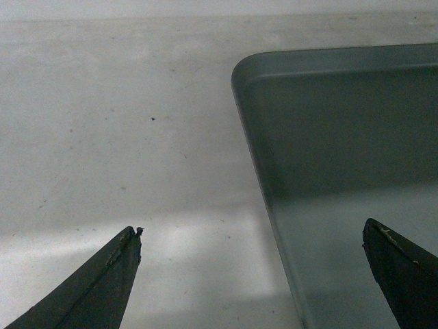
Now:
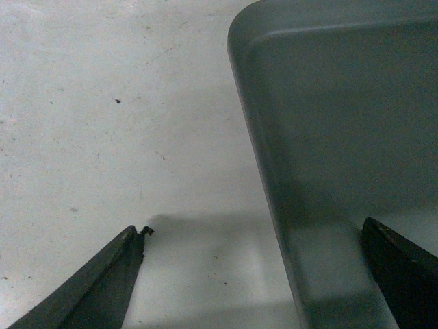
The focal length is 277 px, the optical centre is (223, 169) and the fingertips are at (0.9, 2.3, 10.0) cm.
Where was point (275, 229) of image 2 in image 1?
[263, 198]
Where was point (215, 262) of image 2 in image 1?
[222, 224]
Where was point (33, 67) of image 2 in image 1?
[92, 95]
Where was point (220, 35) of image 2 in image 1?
[226, 77]
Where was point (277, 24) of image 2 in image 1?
[266, 70]
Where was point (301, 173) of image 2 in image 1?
[281, 159]
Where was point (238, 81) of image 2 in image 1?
[238, 107]
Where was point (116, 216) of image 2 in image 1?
[153, 193]
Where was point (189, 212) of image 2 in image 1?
[203, 192]
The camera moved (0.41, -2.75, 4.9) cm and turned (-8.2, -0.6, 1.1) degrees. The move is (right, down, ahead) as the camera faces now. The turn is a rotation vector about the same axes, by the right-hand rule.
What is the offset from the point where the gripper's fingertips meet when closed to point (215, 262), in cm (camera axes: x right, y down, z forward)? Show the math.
In image 1: (222, 224)
Lens distortion: small
Without the rotation = (222, 224) rotated by (8.2, 0.6, -1.1) degrees = (226, 184)
Disparity in y = 184 - 262 = -78 px
Pixels from centre = 184 - 169 = 15 px
Depth = (focal length * move down - pixels from centre * move ahead) / disparity = (277 * (-2.75) - 15 * 4.9) / (-78) = (-761.75 - 73.5) / (-78) = -835.25 / (-78) = 10.7 cm
Right of the camera = (x - centre x) * depth / focal length = (215 - 223) * 10.7 / 277 = -0.3 cm
Down from the camera = (y - centre y) * depth / focal length = (262 - 169) * 10.7 / 277 = 3.6 cm
From the fingertips = (right, down, depth) - fingertips = (-0.3, 3.6, 10.7) - (0.9, 2.3, 10.0) = (-1.2, 1.3, 0.7) cm
Between the fingers? maybe
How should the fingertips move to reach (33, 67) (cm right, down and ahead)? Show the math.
In image 1: (92, 95)
Lens distortion: small
Without the rotation = (92, 95) rotated by (8.2, 0.6, -1.1) degrees = (87, 54)
Disparity in x = 87 - 33 = 54 px
Pixels from centre = 87 - 223 = -136 px
Depth = (focal length * move right - pixels from centre * move ahead) / disparity = (277 * 0.41 - (-136) * 4.9) / 54 = (113.57 - (-666.4)) / 54 = 779.97 / 54 = 14.4 cm
Right of the camera = (x - centre x) * depth / focal length = (33 - 223) * 14.4 / 277 = -9.9 cm
Down from the camera = (y - centre y) * depth / focal length = (67 - 169) * 14.4 / 277 = -5.3 cm
From the fingertips = (right, down, depth) - fingertips = (-9.9, -5.3, 14.4) - (0.9, 2.3, 10.0) = (-10.8, -7.6, 4.4) cm
Between the fingers? no
